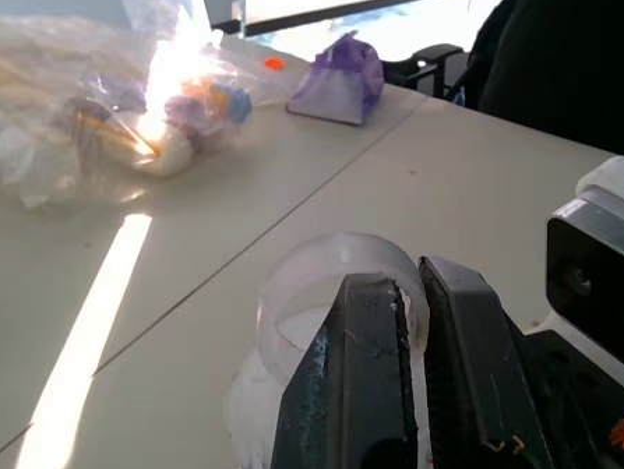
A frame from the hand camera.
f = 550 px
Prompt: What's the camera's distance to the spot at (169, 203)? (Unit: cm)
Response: 50.4 centimetres

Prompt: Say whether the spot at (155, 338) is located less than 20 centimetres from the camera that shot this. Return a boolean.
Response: false

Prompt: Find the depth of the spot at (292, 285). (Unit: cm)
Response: 9.9 centimetres

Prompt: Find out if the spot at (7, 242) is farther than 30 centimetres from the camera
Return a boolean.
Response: true

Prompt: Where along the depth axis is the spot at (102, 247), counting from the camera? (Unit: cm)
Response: 45.1 centimetres

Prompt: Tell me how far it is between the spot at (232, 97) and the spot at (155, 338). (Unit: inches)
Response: 10.9 inches

